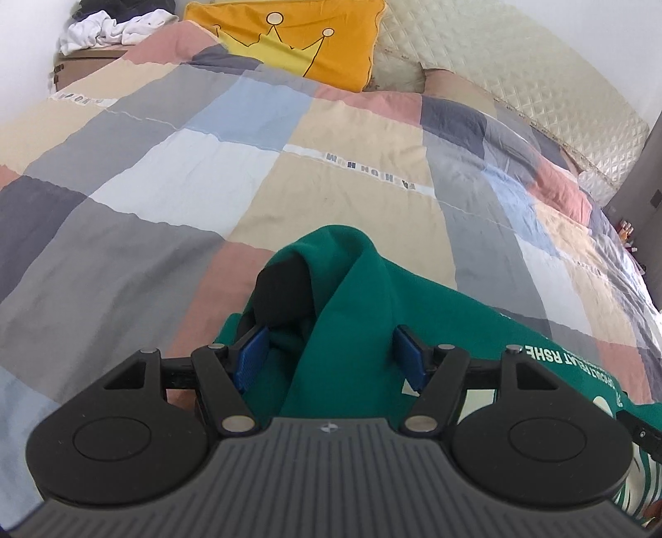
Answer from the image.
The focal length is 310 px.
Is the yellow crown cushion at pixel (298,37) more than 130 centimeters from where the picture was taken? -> No
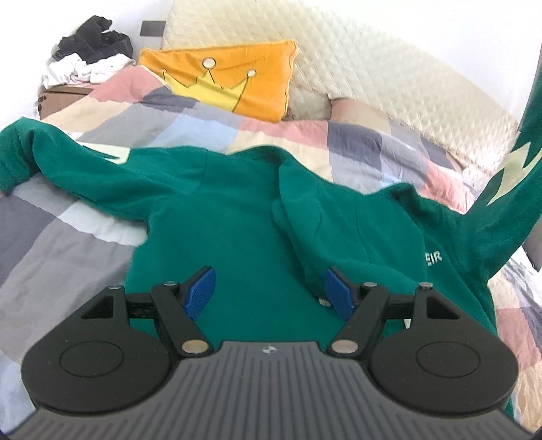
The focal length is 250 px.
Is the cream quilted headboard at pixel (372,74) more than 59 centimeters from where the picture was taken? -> Yes
